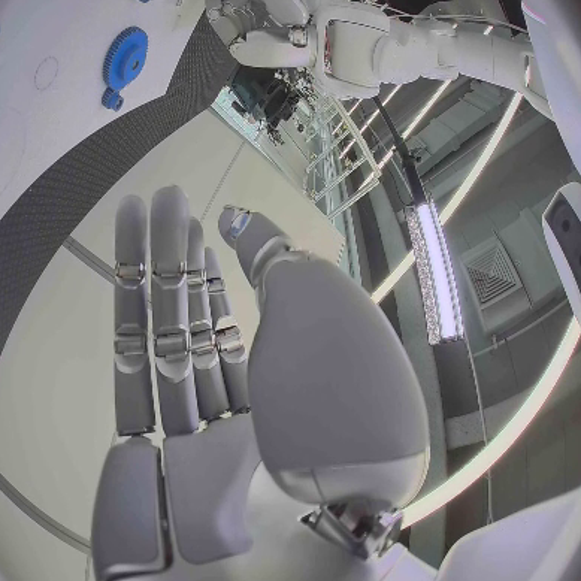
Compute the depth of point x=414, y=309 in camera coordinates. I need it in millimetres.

2107 mm

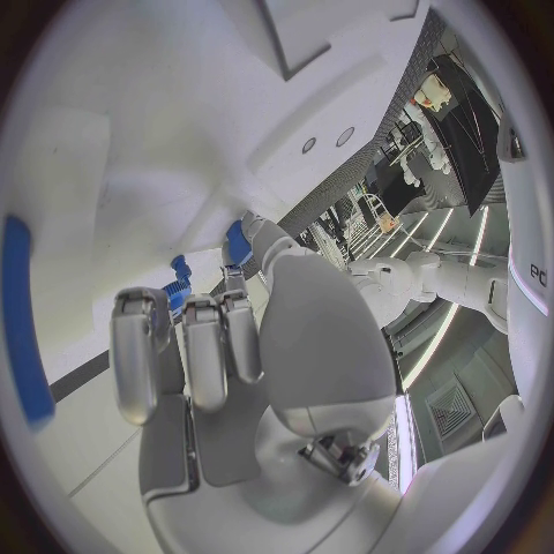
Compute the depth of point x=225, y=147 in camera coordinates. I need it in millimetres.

63 mm

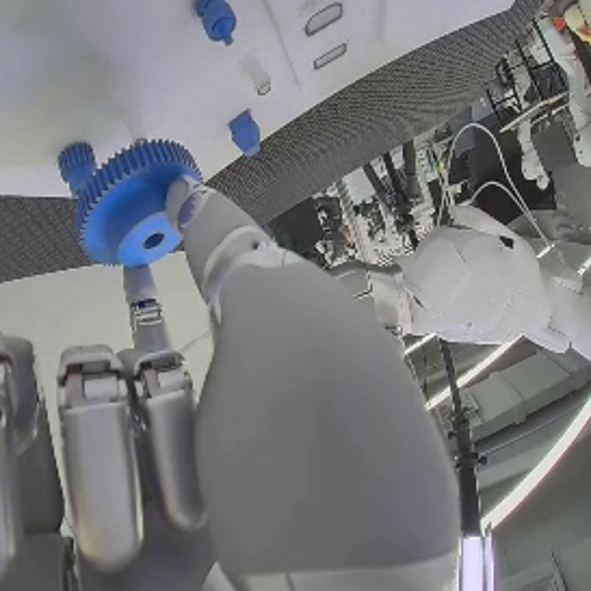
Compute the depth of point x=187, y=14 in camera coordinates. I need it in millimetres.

99 mm

